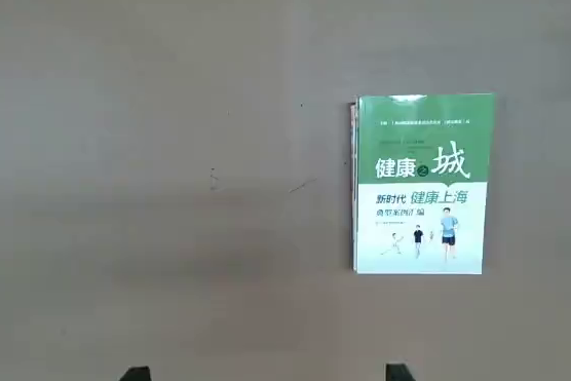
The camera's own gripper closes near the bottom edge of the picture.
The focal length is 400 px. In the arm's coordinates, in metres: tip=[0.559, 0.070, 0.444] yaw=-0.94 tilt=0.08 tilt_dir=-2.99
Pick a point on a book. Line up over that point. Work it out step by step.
Book: at (421, 146)
Going straight down, the gripper lands at: (300, 208)
Error right in the image: about 0.159 m
Error up in the image: about 0.088 m
Image right, in the arm's axes = (cos(yaw), sin(yaw)) = (cos(-0.94), sin(-0.94)) = (0.590, -0.808)
Image up, in the arm's axes = (-sin(yaw), cos(yaw)) = (0.808, 0.590)
Move = error right * image right + error up * image up = 0.159 * (0.590, -0.808) + 0.088 * (0.808, 0.590) = (0.165, -0.077) m
Goal = tip + move = (0.559, 0.070) + (0.165, -0.077) = (0.724, -0.007) m
Distance to move = sqrt(0.165^2 + (-0.077)^2) = 0.182 m
Lined up before the move (within 0.02 m)? 0.182 >= 0.02, so no
